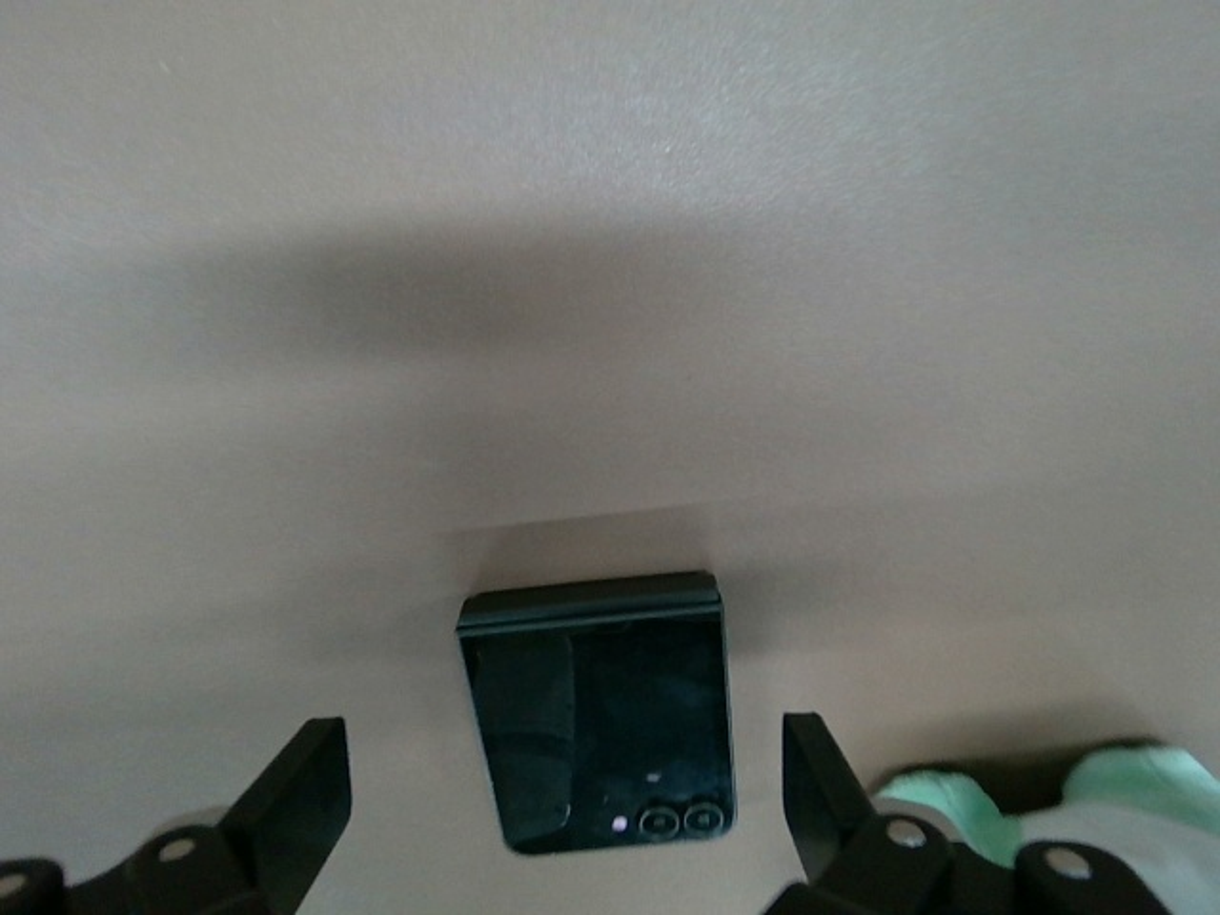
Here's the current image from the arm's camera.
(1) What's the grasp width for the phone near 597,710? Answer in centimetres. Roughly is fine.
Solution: Best guess: 7 cm.
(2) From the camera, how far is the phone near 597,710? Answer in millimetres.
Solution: The depth is 211 mm.
